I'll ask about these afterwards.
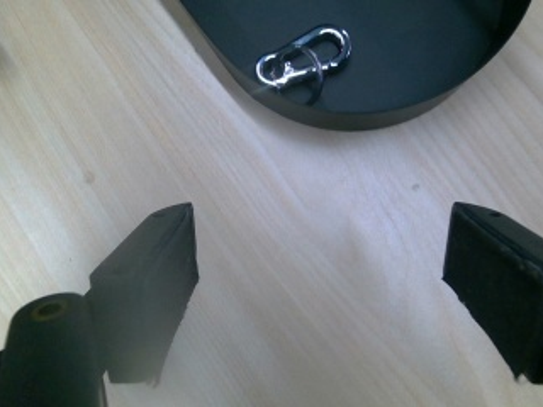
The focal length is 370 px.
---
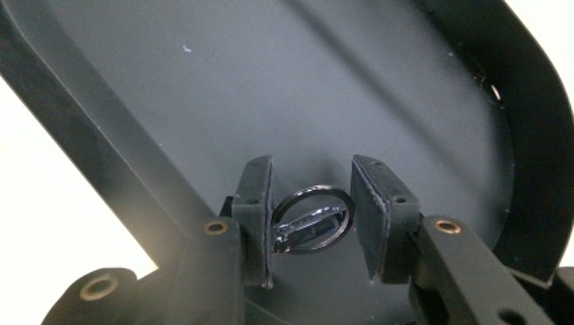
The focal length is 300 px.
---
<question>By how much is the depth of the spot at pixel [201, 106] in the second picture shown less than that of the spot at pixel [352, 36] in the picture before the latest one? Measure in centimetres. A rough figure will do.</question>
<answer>5 centimetres.</answer>
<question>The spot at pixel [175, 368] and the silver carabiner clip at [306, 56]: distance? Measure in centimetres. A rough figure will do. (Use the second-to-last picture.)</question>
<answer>16 centimetres.</answer>
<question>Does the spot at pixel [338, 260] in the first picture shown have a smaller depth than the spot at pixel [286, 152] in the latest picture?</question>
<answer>No.</answer>
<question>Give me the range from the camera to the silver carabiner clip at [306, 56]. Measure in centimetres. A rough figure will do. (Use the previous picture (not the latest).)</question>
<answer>18 centimetres.</answer>
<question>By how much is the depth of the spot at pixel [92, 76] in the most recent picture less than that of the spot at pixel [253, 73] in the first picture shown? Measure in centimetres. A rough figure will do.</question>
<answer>5 centimetres.</answer>
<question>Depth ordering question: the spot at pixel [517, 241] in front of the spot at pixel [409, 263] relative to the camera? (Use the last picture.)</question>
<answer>No.</answer>
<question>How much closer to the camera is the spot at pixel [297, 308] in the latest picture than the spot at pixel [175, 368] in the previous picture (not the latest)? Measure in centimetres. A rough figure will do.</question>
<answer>4 centimetres.</answer>
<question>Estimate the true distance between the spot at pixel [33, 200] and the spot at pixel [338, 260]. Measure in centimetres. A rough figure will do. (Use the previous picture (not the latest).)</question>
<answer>16 centimetres.</answer>
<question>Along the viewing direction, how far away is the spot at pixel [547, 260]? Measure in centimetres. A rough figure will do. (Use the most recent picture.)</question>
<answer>10 centimetres.</answer>
